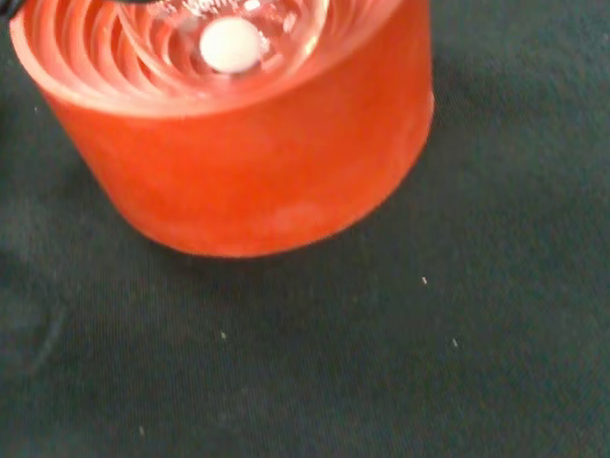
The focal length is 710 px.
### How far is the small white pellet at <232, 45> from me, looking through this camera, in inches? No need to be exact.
6

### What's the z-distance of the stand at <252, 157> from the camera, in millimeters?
141

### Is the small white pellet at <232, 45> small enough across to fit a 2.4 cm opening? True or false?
true

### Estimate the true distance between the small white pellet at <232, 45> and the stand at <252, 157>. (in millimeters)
26

